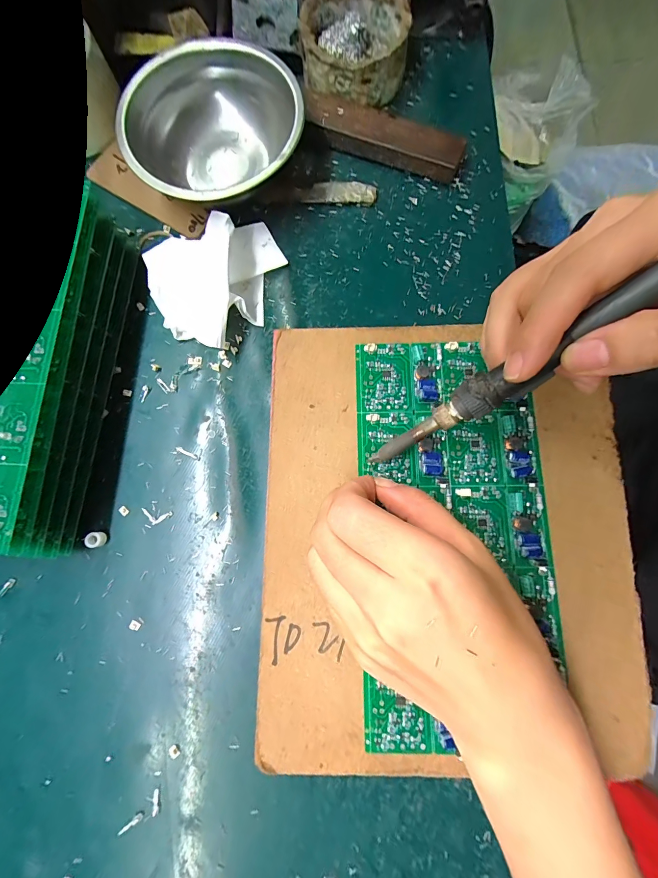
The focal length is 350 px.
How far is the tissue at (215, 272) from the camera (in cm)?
24.4
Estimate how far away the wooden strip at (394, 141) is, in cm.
27.2
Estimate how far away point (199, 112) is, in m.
0.238
